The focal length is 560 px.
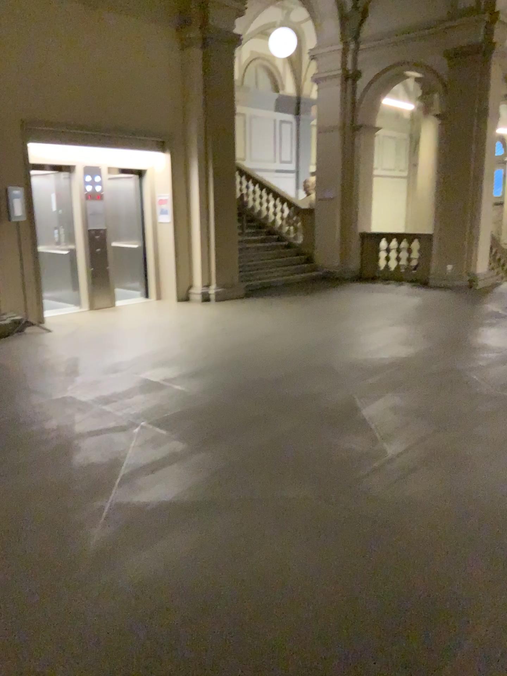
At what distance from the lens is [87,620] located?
2156mm

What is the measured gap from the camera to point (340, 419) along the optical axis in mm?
4168

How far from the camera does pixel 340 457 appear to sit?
3.56 meters

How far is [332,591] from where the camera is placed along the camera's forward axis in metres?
2.32

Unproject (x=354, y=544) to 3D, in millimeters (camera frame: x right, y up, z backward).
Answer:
(476, -1001, -2645)

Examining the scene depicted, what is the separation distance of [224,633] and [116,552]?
2.41 feet

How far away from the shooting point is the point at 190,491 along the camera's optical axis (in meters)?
3.16

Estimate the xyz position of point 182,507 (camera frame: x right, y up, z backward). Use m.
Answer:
(-0.37, -0.93, -2.99)

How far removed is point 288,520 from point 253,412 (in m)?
1.55

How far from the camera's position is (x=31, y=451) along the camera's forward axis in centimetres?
367

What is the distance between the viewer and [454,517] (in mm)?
2848

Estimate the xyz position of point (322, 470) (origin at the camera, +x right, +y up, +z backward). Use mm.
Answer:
(419, -839, -3391)

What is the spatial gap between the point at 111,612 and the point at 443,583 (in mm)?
1357

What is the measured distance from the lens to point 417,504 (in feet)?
9.78

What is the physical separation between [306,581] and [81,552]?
103 cm

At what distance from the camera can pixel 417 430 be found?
3957mm
